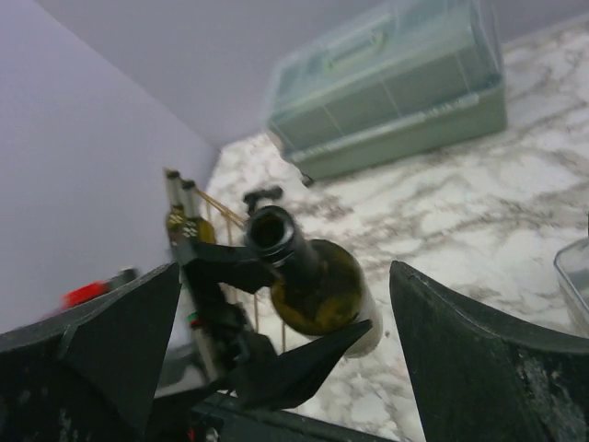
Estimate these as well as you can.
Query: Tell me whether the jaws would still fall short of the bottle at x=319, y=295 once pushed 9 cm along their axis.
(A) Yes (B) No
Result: B
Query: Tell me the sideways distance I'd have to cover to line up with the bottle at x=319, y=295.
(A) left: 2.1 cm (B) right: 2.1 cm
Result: B
